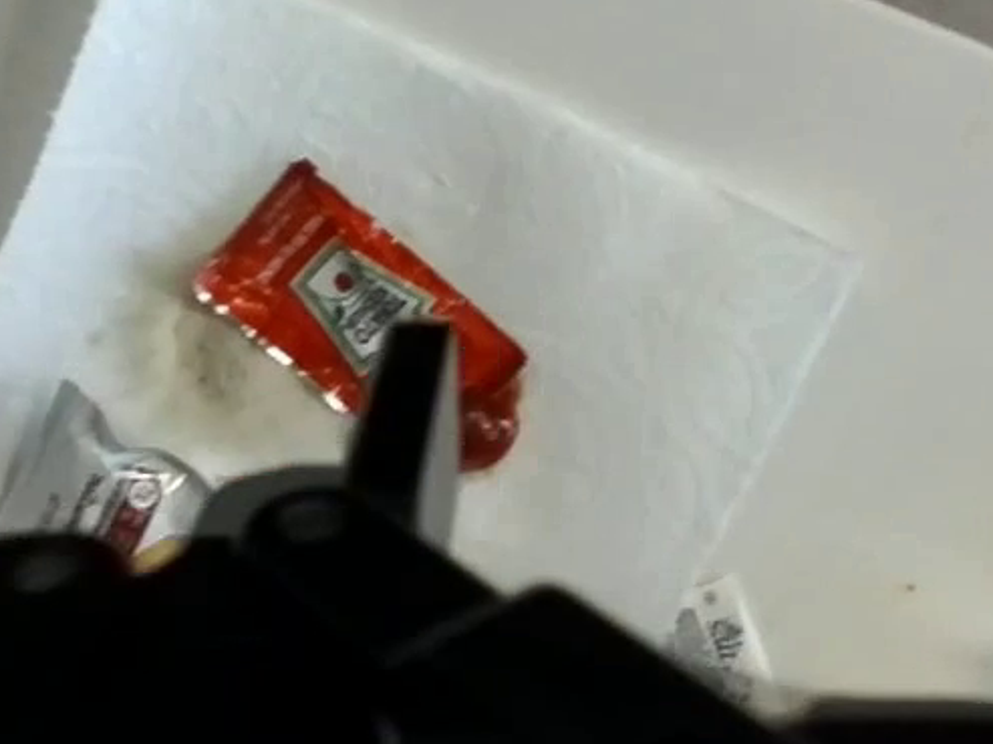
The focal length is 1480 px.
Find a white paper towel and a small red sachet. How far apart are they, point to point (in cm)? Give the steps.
White paper towel: pixel (665, 297), depth ~ 34.2 cm
Small red sachet: pixel (315, 281), depth ~ 33.3 cm
Difference across the image ~ 8.0 cm
Depth difference = 34.2 - 33.3 = 0.9 cm
Total distance = sqrt(difference across the image**2 + depth difference**2) = sqrt(8.0**2 + 0.9**2) = 8.1 cm
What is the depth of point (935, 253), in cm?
34.7
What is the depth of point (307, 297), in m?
0.334
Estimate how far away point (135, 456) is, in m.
0.333
